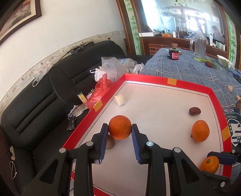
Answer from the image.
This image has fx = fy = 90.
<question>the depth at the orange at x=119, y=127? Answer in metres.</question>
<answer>0.108 m.</answer>
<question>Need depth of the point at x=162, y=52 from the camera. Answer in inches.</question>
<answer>18.4 in.</answer>
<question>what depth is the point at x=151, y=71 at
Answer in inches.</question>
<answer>12.0 in.</answer>
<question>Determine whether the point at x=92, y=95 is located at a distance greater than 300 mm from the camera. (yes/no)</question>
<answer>Yes.</answer>
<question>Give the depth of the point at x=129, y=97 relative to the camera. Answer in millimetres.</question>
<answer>211 mm.</answer>
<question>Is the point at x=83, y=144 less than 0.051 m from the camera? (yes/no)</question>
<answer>No.</answer>
